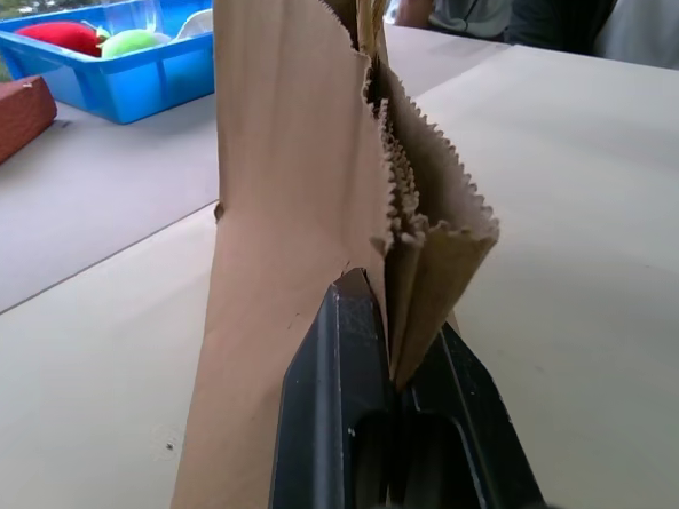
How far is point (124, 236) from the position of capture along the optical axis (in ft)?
0.861

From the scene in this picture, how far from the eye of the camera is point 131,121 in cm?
39.9

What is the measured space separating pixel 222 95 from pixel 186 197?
0.355 ft

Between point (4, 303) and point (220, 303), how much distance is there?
118 millimetres

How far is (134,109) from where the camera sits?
0.395 m

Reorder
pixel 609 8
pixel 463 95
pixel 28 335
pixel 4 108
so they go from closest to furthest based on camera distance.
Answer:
pixel 28 335 < pixel 4 108 < pixel 463 95 < pixel 609 8

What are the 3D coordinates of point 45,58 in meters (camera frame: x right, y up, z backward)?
(-0.256, 0.171, -0.388)

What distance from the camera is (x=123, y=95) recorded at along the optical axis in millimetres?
380

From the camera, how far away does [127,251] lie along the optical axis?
0.250 m

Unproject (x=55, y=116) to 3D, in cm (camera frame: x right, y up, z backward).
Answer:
(-25.4, 12.4, -40.0)

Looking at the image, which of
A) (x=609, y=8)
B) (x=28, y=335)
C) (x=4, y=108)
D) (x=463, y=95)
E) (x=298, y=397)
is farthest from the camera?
(x=609, y=8)

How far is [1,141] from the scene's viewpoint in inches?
13.27

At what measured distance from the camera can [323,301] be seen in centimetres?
7.4

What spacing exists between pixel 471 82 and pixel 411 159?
46.2 centimetres

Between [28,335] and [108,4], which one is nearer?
[28,335]

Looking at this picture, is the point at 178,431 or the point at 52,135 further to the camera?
the point at 52,135

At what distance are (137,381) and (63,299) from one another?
75 mm

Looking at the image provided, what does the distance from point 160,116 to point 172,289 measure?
0.827 feet

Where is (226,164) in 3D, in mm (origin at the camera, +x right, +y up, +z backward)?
(-56, 45, -224)

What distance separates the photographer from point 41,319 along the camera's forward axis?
0.209 m

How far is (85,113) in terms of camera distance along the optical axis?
41.4cm

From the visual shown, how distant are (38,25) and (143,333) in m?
0.433

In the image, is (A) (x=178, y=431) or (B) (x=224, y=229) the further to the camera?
(B) (x=224, y=229)
